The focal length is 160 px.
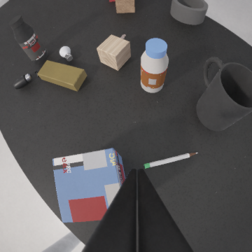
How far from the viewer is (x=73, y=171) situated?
17.7 cm

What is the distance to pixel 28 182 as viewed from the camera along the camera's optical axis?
1.036 m

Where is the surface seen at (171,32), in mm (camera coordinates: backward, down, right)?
(-341, -226, 106)

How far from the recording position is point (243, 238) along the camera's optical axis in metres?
0.194

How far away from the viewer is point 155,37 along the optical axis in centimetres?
33.8

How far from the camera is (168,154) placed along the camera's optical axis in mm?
258

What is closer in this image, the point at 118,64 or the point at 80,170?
the point at 80,170

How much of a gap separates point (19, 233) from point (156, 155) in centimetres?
137.5

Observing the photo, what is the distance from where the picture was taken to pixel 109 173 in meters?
0.173

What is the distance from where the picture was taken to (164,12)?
1.210ft

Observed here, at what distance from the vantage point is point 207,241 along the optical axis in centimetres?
20.5

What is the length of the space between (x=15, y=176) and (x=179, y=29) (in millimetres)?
1390

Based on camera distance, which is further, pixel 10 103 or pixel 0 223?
pixel 0 223

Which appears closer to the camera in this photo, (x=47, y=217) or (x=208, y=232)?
(x=208, y=232)

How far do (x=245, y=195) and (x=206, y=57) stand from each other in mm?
296

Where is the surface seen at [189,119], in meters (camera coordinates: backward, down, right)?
(-0.272, -0.010, 0.112)

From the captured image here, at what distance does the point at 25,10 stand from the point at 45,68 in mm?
452
